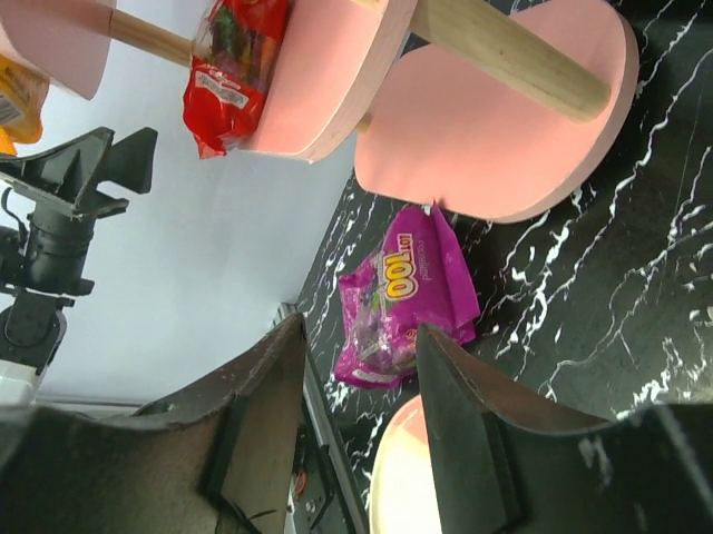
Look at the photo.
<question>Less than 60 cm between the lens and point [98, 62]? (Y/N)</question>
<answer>Y</answer>
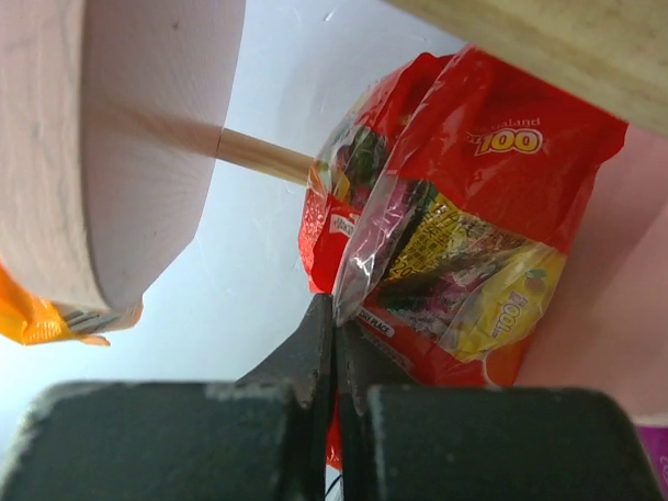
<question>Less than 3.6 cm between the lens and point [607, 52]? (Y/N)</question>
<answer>N</answer>
